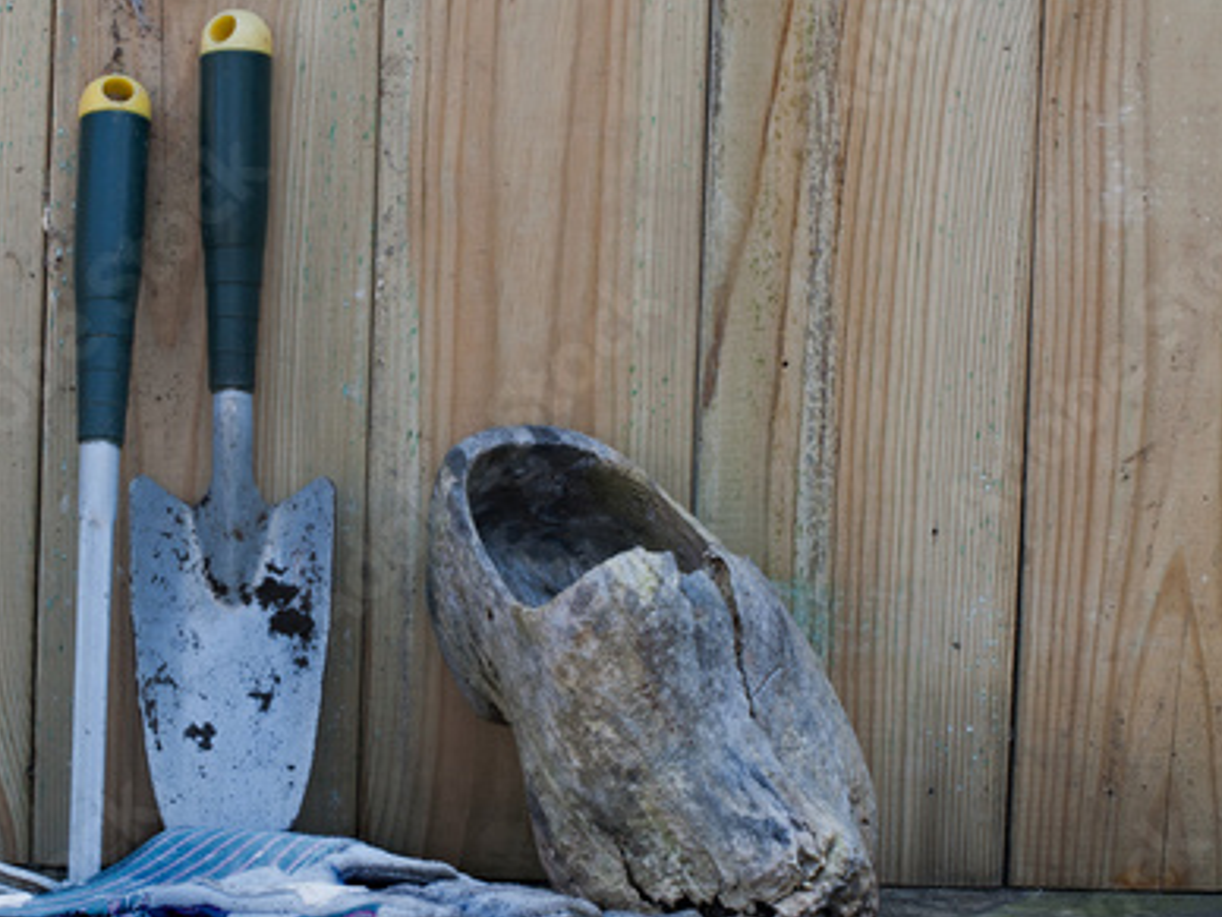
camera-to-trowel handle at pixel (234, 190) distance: 102 cm
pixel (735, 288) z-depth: 105 cm
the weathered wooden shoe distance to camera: 90 cm
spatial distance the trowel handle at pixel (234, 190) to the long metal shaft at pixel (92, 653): 18 cm
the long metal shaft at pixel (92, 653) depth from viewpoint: 100 cm
